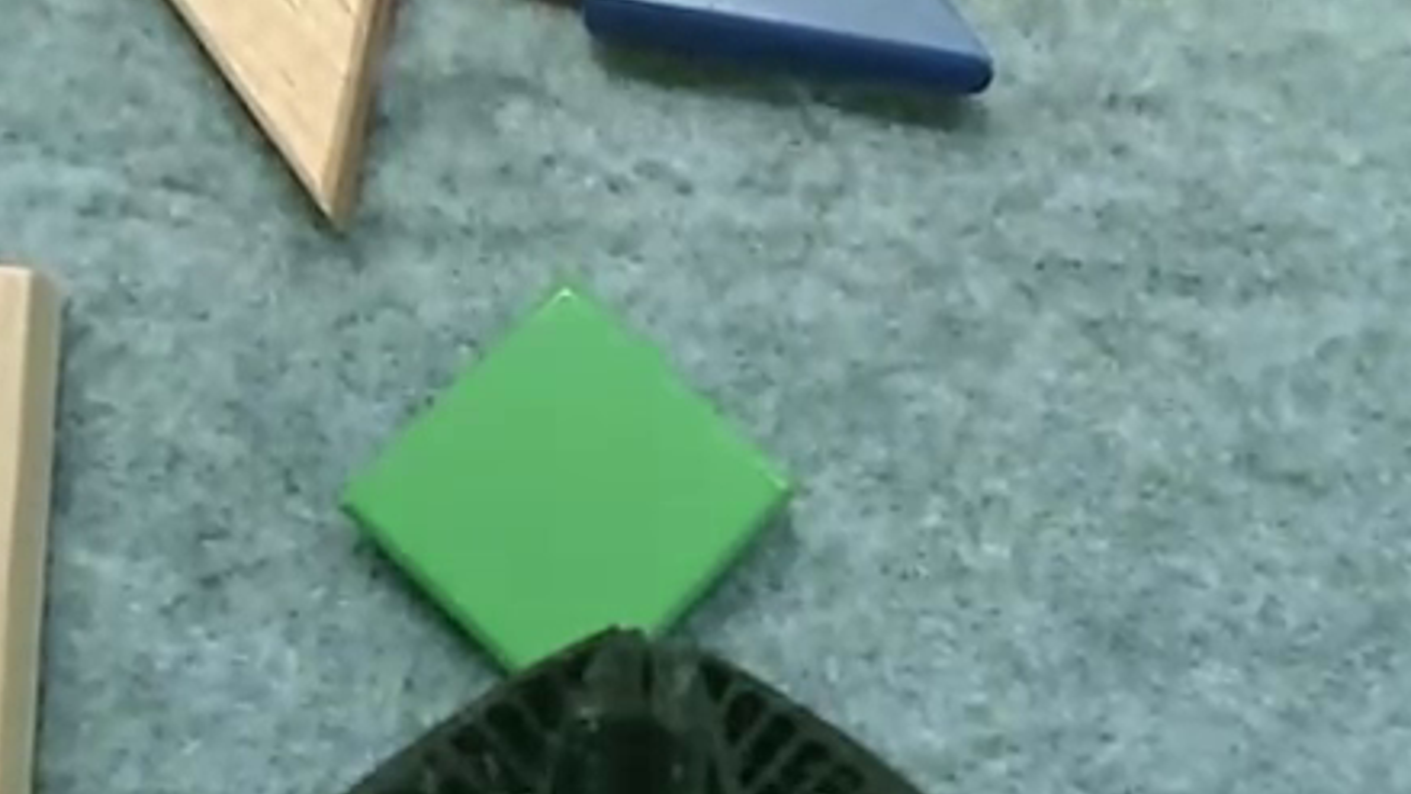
(1) Tell me the width of the green square at x=570, y=496 in the real world. I need it in centimeters. Leave out the unit.
Solution: 3.5
(2) Find the depth of the green square at x=570, y=496. I need it in centimeters. Leave out the unit.
Solution: 15.6
